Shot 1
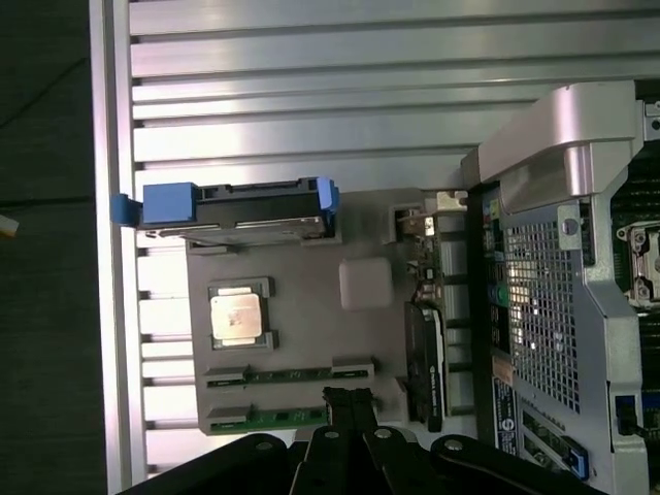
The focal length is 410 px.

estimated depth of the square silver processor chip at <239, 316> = 35.0 cm.
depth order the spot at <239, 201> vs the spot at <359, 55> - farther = The spot at <359, 55>.
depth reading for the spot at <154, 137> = 37.7 cm.
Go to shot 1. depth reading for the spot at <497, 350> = 33.6 cm.
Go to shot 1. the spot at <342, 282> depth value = 22.8 cm.
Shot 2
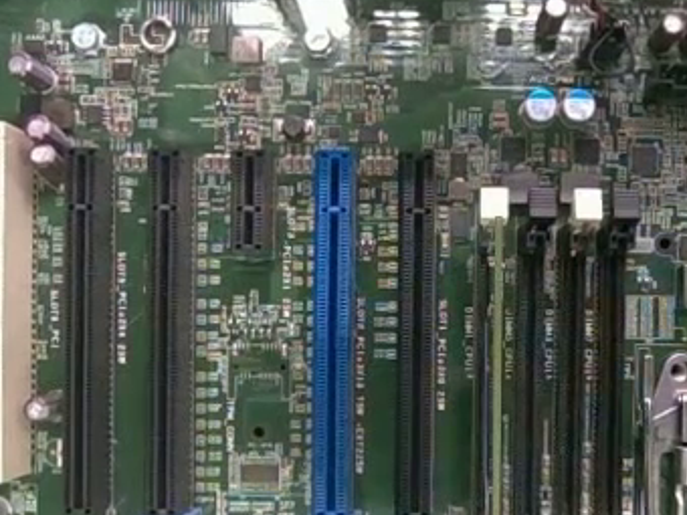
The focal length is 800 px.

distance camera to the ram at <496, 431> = 19.5 cm.
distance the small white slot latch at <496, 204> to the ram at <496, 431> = 5.7 cm.
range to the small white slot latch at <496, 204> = 18.5 cm.
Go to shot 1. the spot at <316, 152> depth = 37.5 cm.
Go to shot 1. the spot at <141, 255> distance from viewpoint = 37.8 cm.
